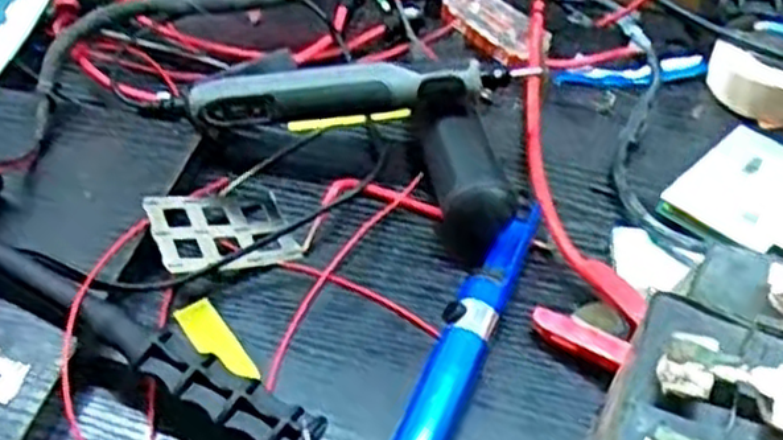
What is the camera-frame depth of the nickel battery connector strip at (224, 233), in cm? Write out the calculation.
Opposite edges: (156, 248), (306, 239)
True size across the line of sight ≈ 6.8 cm
Size in the image = sqrt((306 - 156)^2 + (248 - 239)^2) = 150 px
Focal length ≈ 920 px
Distance from the camera = focal length * true size / size in the image = 920 * 6.8 / 150 = 41.7 cm
